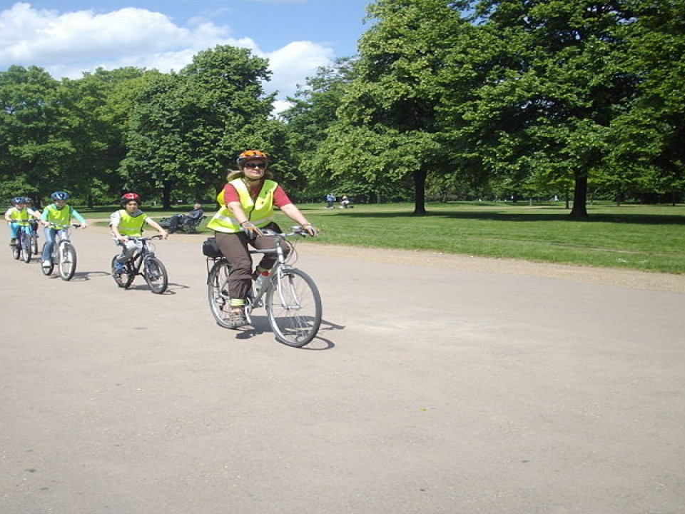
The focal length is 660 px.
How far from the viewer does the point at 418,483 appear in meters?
3.23

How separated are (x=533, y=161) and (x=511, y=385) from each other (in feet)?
90.5

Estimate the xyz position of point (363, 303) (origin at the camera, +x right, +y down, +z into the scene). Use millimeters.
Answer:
(282, 622, 8907)

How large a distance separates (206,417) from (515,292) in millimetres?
6737

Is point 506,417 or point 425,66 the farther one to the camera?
point 425,66

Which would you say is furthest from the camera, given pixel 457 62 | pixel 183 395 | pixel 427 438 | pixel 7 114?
pixel 7 114

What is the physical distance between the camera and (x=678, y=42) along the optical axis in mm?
27005

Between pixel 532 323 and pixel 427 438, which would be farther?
pixel 532 323

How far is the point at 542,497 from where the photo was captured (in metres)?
3.09

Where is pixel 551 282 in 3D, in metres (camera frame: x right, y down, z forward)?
(3.49, 0.42, 11.13)

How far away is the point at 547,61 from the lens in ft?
102

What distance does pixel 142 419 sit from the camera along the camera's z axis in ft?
13.6

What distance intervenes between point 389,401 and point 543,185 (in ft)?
179

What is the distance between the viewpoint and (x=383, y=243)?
19259 mm

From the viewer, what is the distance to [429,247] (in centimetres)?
1767

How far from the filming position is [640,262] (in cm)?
1377

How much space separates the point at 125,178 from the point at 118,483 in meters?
54.7

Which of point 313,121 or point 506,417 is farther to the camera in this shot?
point 313,121

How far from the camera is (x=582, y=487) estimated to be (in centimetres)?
321

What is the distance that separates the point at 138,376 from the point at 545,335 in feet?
13.2

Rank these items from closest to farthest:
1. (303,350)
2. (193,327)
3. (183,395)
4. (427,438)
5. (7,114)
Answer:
(427,438) → (183,395) → (303,350) → (193,327) → (7,114)

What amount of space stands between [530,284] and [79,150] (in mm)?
52874

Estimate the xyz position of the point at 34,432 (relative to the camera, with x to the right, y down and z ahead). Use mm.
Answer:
(-1850, 1053, 3891)
